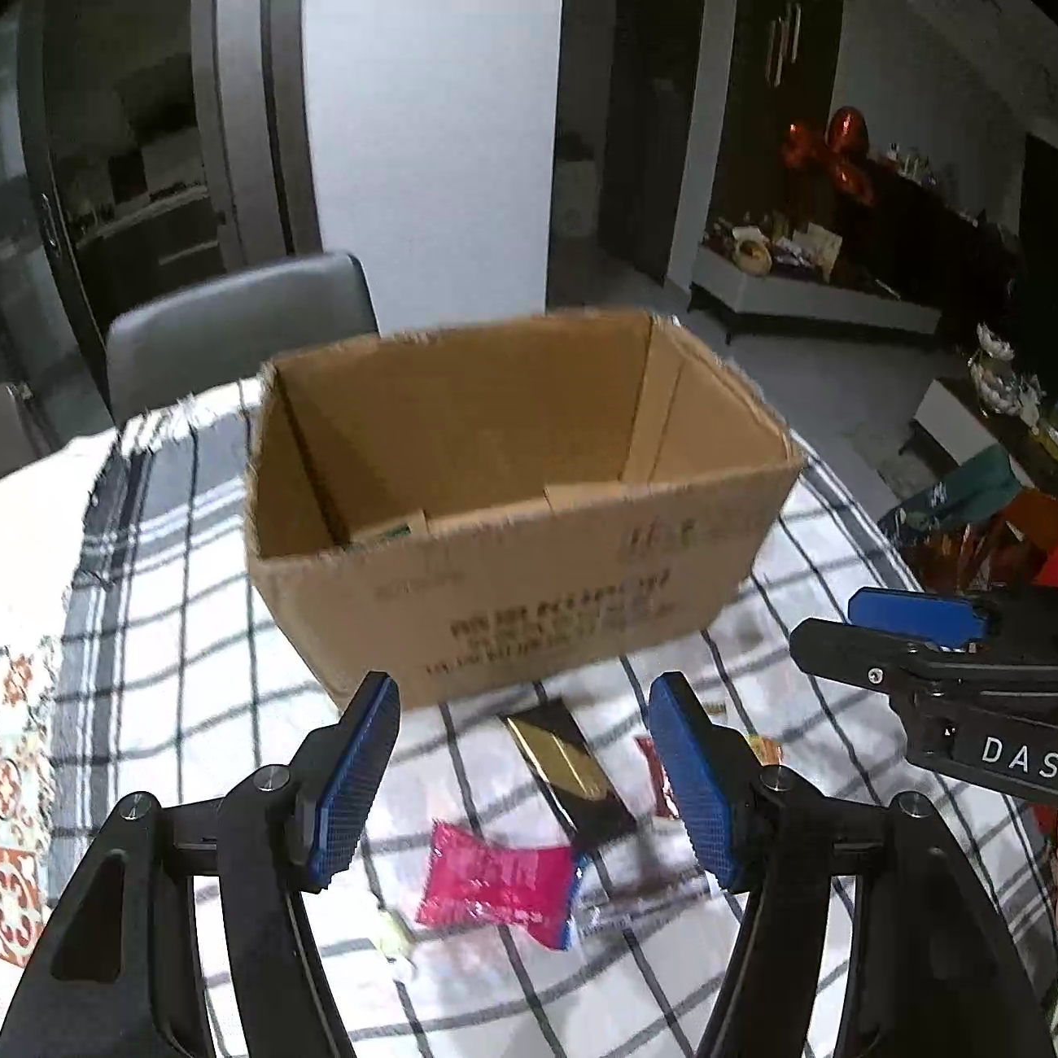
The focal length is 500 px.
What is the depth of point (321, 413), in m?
0.264
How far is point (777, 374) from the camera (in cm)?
194.6
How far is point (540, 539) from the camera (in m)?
0.176
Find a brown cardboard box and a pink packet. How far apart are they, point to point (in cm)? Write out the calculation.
Brown cardboard box: at (473, 509), depth: about 36.1 cm
Pink packet: at (478, 883), depth: about 19.7 cm
Gap in the image plane: about 18.7 cm
Depth gap = 36.1 - 19.7 = 16.4 cm
Straight-line distance = sqrt(gap in the image plane^2 + depth gap^2) = sqrt(18.7^2 + 16.4^2) = 24.9 cm
